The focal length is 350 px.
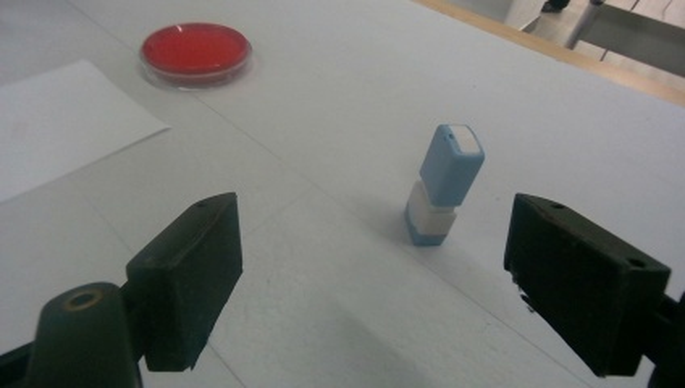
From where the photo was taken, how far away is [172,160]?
0.201 m

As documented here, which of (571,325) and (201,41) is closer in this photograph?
(571,325)

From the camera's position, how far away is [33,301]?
0.142 m

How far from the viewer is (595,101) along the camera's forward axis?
0.299 meters

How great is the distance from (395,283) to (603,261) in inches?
4.13

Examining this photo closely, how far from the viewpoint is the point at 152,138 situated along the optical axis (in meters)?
0.213

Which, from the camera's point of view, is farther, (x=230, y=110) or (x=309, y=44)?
(x=309, y=44)

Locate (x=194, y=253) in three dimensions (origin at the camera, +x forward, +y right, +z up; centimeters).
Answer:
(6.9, -2.9, -1.2)

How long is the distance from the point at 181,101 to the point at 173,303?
0.694 ft

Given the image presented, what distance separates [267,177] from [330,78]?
117mm

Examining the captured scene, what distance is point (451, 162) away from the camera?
13.9 cm

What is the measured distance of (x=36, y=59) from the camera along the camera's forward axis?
0.258m

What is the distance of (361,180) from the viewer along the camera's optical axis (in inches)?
8.11

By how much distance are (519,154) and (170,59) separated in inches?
10.03

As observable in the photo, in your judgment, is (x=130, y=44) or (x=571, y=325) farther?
(x=130, y=44)

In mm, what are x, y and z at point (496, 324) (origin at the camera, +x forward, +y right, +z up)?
(157, 70, -59)

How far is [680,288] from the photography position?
18.3 centimetres

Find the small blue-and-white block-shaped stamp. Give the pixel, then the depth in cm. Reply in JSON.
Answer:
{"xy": [443, 186], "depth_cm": 14.8}
